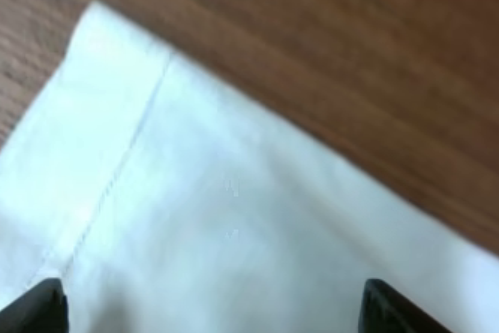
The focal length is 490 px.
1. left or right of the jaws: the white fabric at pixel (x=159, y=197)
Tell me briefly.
left
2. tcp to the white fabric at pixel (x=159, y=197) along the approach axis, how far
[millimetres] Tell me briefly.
I'd say 39mm.
